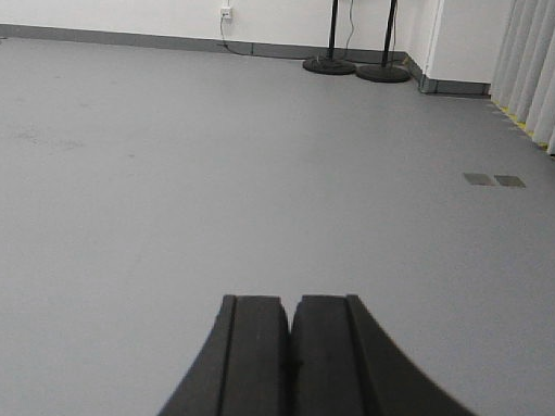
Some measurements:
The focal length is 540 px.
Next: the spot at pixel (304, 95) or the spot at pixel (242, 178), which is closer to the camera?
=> The spot at pixel (242, 178).
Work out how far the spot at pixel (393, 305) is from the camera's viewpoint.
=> Close to 1.5 meters.
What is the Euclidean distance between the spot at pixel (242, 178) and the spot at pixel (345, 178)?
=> They're about 0.4 meters apart.
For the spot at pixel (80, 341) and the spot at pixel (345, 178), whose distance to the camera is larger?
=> The spot at pixel (345, 178), I'd say.
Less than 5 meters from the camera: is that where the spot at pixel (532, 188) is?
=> yes
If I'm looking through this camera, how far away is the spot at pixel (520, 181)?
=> Maybe 2.3 meters.
